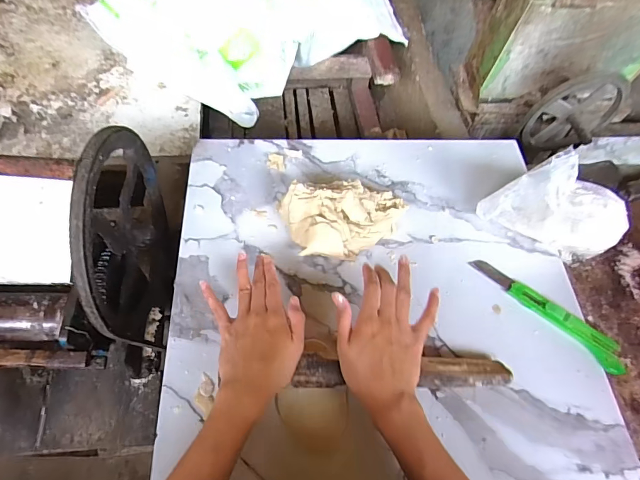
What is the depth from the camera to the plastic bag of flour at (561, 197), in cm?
46.9
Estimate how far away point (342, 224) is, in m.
0.449
